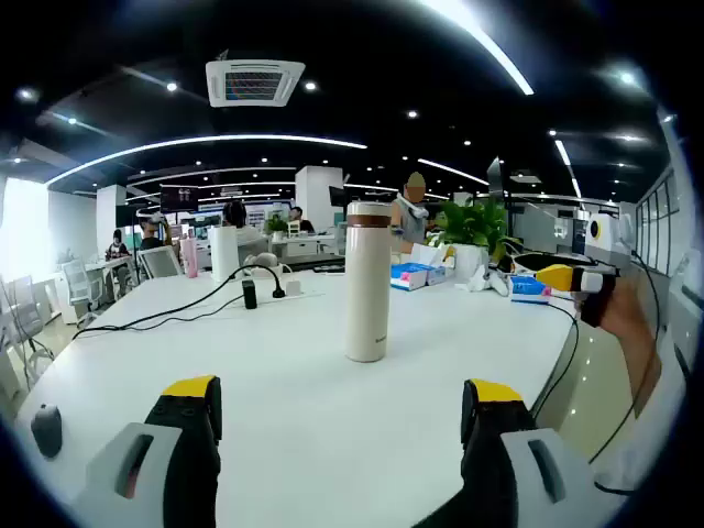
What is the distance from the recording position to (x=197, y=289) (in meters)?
0.714

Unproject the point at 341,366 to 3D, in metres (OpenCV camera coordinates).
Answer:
(-0.022, 0.137, 0.316)

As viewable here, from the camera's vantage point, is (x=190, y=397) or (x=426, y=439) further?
(x=426, y=439)

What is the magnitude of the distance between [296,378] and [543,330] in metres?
0.491

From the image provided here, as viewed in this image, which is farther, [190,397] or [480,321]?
[480,321]

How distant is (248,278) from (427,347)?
0.721 metres

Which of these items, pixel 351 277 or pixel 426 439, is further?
pixel 351 277

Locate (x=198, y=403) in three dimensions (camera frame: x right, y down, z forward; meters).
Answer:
(-0.065, 0.054, 0.068)

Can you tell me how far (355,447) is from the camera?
176 mm

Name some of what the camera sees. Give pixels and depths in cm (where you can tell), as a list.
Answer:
- tall cream cylindrical water cup (366,281)
- white table (275,373): 29.5 cm

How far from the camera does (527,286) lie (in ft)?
1.670

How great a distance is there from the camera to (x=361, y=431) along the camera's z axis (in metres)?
0.196

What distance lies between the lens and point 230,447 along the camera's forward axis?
0.156 meters

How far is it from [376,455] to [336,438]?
1.79 inches

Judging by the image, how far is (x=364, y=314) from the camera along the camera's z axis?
0.307m

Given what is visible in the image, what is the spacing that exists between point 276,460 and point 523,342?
1.409 ft

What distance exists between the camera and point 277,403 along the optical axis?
234mm

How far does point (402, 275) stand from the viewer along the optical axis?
0.692m
